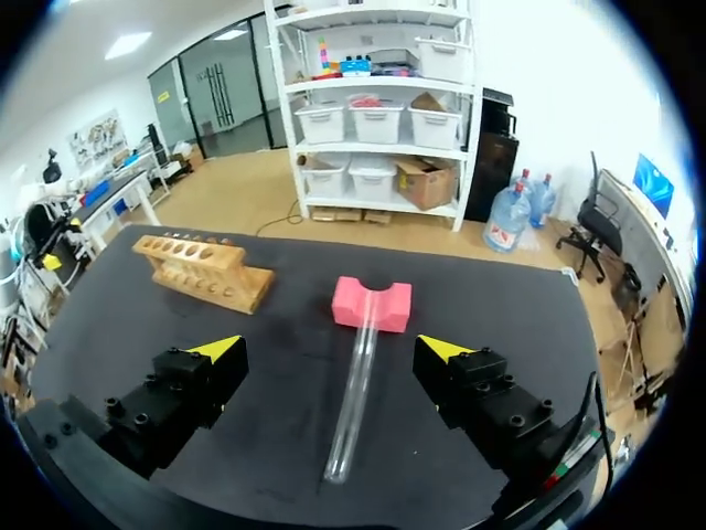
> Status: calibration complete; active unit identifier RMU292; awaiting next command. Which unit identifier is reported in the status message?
RMU292
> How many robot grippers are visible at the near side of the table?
Two
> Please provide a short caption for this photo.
Robot grippers above a dark laboratory table
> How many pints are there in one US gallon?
Eight pints
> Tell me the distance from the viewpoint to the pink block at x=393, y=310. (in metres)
0.23 metres
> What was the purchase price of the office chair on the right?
The photo cannot show that.
